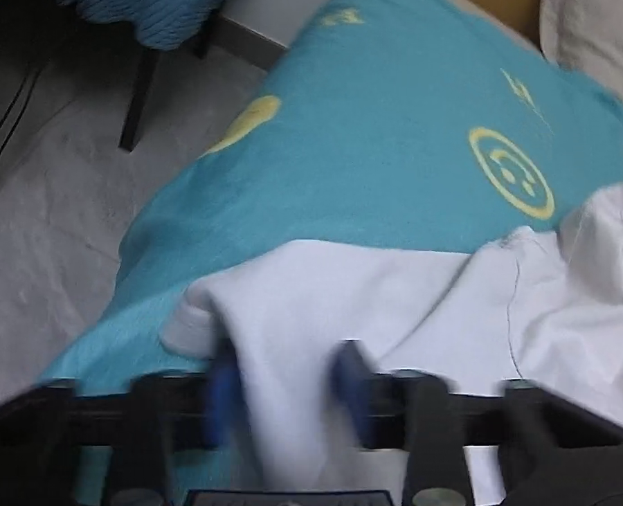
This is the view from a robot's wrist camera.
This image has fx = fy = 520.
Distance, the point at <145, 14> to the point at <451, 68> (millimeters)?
~417 mm
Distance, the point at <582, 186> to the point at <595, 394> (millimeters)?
~259 mm
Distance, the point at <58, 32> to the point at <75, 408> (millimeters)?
~962 mm
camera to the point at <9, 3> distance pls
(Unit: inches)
~31.5 in
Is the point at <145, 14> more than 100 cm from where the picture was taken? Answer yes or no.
no
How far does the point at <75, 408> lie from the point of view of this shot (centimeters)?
~8.6 cm
